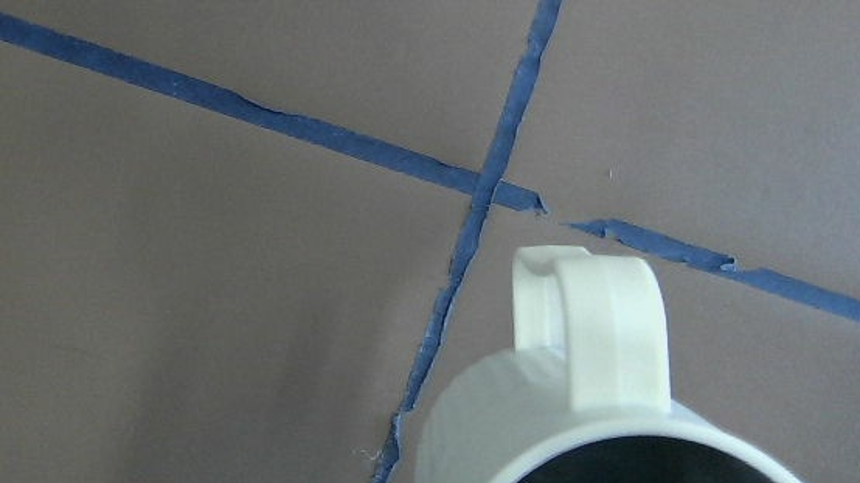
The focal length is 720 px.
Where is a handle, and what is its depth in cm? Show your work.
Pixel: (587, 305)
Opposite edges: (591, 255), (591, 409)
Size in the image = 409 − 255 = 154 px
True size ≈ 3.0 cm
Distance from the camera = focal length × true size / size in the image = 720 × 3.0 / 154 = 14.0 cm
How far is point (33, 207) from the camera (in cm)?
28.0
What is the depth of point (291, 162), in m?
0.292
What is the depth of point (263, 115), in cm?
28.8
